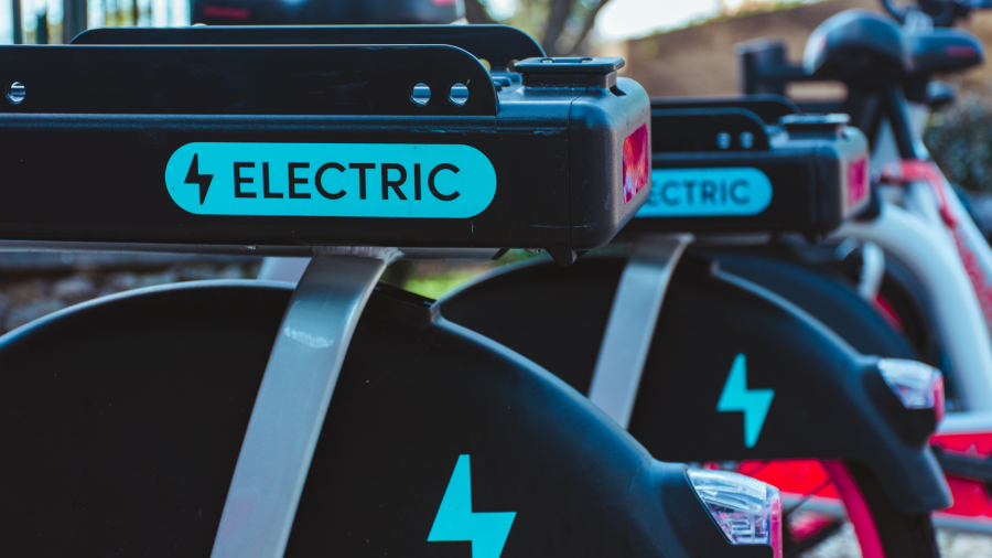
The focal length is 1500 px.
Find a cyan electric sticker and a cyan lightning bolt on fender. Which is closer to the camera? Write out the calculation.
Cyan electric sticker: pixel (331, 180), depth ≈ 78.1 cm
Cyan lightning bolt on fender: pixel (745, 400), depth ≈ 113.2 cm
Depths: 78.1 < 113.2
Answer: cyan electric sticker
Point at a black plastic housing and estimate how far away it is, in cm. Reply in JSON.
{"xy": [774, 152], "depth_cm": 110.1}
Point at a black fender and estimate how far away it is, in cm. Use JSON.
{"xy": [702, 366], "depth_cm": 114.1}
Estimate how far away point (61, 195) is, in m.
0.79
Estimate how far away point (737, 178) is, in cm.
110.9
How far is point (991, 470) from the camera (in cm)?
148.6
